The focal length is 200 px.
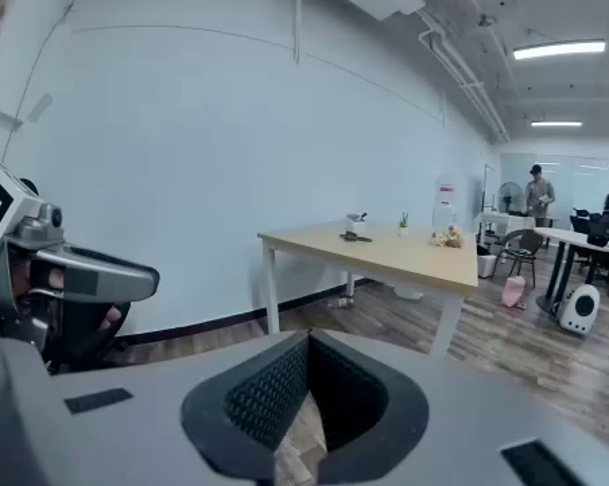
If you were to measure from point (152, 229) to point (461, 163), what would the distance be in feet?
15.558

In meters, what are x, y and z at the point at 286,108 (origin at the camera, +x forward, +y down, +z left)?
(1.338, -1.004, 0.141)

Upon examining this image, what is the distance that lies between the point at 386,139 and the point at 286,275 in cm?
176.1

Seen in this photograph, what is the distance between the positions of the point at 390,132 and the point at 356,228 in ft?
5.077

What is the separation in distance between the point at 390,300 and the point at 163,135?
2.242 m

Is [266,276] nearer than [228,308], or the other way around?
[266,276]

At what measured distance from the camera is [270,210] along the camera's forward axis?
1.451 m

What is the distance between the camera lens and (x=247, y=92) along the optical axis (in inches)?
46.06

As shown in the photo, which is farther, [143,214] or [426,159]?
[426,159]

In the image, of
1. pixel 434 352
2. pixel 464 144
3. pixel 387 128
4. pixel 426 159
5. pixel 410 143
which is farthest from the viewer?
pixel 464 144

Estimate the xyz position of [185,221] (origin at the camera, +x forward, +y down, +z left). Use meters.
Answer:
(1.174, -0.128, 0.749)

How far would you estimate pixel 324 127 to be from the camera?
1.535 m

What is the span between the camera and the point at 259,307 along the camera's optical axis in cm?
158.4

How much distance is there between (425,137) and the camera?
2.381m

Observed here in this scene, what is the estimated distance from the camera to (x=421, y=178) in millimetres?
2465

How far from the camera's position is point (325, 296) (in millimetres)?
1926

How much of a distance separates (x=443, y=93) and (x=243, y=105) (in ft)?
11.569

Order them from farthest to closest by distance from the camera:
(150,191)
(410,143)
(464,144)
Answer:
(464,144)
(410,143)
(150,191)

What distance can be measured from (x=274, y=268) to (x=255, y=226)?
39.6 centimetres

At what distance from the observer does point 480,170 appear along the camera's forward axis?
13.164 feet

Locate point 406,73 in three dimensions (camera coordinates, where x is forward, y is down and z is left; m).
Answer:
(1.978, -2.203, -1.327)

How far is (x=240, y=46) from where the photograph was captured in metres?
1.048

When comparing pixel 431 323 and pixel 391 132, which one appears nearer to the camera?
pixel 431 323
